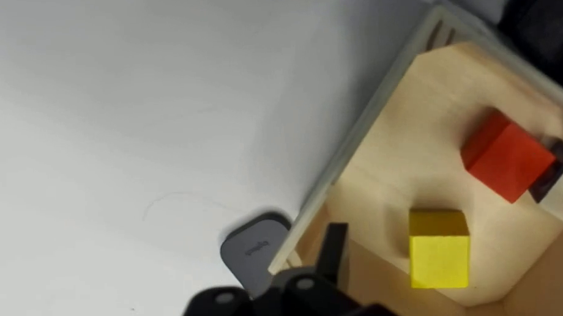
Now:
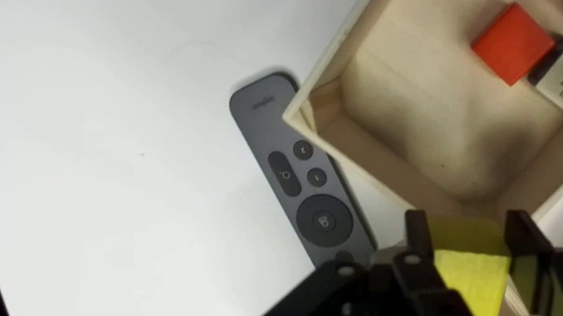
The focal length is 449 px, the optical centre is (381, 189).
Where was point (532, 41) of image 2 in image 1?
[535, 170]
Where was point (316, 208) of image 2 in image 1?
out of view
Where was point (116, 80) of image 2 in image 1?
[94, 240]
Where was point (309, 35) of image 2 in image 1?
[295, 174]
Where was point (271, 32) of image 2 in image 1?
[254, 175]
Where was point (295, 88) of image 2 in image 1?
[287, 227]
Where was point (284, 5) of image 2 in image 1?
[265, 148]
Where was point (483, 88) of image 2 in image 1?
[486, 204]
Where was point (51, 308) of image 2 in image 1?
out of view
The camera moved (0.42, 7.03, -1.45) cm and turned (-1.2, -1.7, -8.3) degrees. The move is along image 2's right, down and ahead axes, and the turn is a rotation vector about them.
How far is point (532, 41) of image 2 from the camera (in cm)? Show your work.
Same point in image 1: (535, 170)
Lens distortion: small
Corrected for the turn = (535, 170) rotated by (1.2, 1.7, 8.3) degrees = (552, 184)
Shift in y = 184 − 41 = 143 px
Pixels from centre = 184 − 189 = -5 px
Depth = (focal length × move down − pixels from centre × move ahead) ÷ shift = (449 × 7.03 − (-5) × (-1.45)) ÷ 143 = (3156.47 − 7.25) ÷ 143 = 3149.22 ÷ 143 = 22.0 cm
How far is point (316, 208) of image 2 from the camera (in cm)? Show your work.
Same point in image 1: out of view, so can't triangulate
Estimated depth ≈ 29.5 cm
